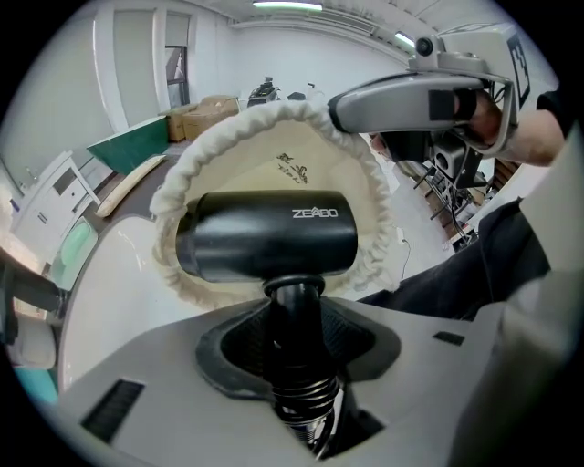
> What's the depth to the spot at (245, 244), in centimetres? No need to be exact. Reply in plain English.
The spot at (245, 244) appears at a camera distance of 10 centimeters.
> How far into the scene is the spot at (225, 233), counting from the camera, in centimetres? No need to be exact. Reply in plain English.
The range from the camera to the spot at (225, 233) is 10 centimeters.
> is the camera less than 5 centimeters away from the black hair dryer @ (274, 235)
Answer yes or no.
no
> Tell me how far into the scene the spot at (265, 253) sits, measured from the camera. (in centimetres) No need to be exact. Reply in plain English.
The camera depth at the spot at (265, 253) is 10 centimeters.
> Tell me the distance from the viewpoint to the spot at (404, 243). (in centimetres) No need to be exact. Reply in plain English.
The camera sees the spot at (404, 243) at a depth of 139 centimeters.
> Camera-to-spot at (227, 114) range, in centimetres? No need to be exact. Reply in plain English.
Looking through the camera, the spot at (227, 114) is about 169 centimeters away.
